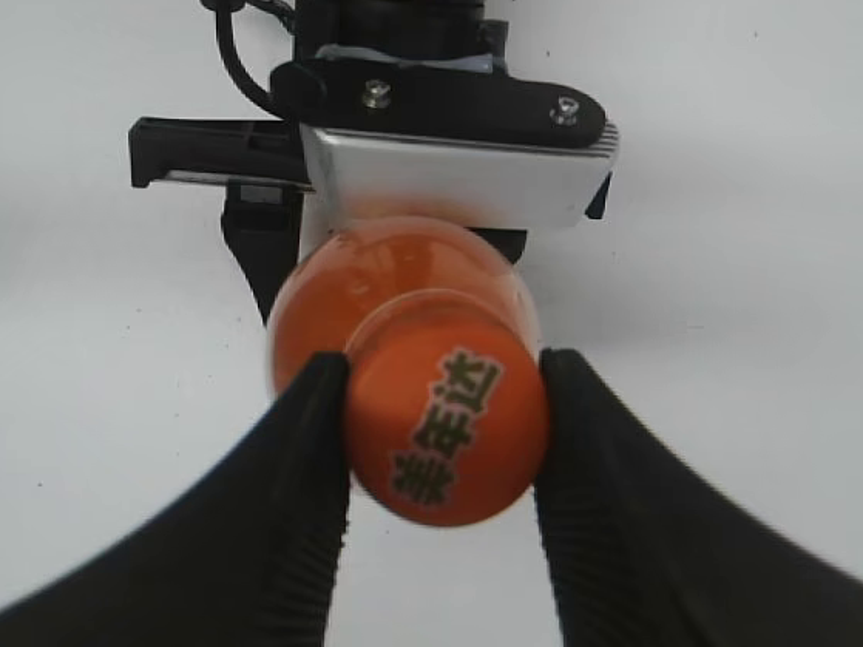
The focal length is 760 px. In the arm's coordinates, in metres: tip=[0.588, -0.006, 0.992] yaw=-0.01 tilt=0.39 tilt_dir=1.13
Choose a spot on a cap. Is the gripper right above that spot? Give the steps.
Cap: pixel (446, 433)
Where the gripper would land: (447, 407)
Error right in the image ≈ -0.003 m
Error up in the image ≈ 0.002 m
Image right, in the arm's axes = (cos(yaw), sin(yaw)) = (cos(-0.01), sin(-0.01)) = (1.000, -0.010)
Image up, in the arm's axes = (-sin(yaw), cos(yaw)) = (0.010, 1.000)
Move = error right * image right + error up * image up = -0.003 * (1.000, -0.010) + 0.002 * (0.010, 1.000) = (-0.003, 0.002) m
New position = tip + move = (0.588, -0.006) + (-0.003, 0.002) = (0.585, -0.004) m
Length of the move = sqrt((-0.003)^2 + 0.002^2) = 0.004 m
Lined up (within 0.02 m)? 0.004 < 0.02, so yes
